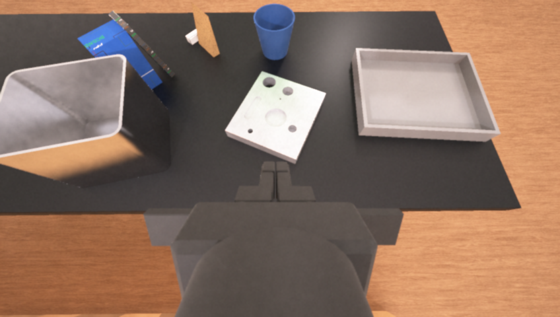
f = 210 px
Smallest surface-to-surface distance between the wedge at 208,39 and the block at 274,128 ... 136 millimeters
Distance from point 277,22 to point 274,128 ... 274 millimeters
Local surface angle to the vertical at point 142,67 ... 0 deg
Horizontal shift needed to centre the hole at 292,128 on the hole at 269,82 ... 126 millimeters
